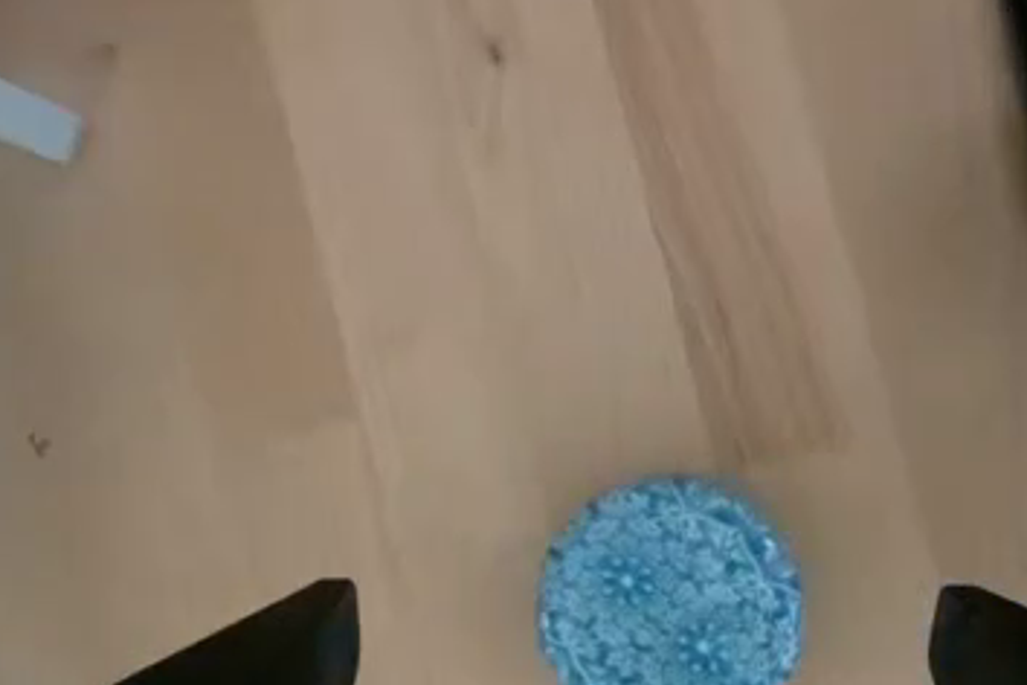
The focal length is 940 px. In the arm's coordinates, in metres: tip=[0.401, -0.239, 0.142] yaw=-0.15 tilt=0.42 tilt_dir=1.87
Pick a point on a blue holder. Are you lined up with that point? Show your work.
Blue holder: pixel (674, 605)
Spot straight below the gripper: (690, 557)
Gap right in the picture ~ -0.004 m
Gap up in the picture ~ -0.011 m
Picture right, in the arm's axes = (cos(yaw), sin(yaw)) = (cos(-0.15), sin(-0.15)) = (0.989, -0.149)
Picture up, in the arm's axes = (-sin(yaw), cos(yaw)) = (0.149, 0.989)
Move = gap right * picture right + gap up * picture up = -0.004 * (0.989, -0.149) + (-0.011) * (0.149, 0.989) = (-0.006, -0.010) m
Goal = tip + move = (0.401, -0.239) + (-0.006, -0.010) = (0.395, -0.249) m
Length of the move = sqrt((-0.006)**2 + (-0.010)**2) = 0.012 m
Lined up (within 0.02 m)? 0.012 < 0.02, so yes
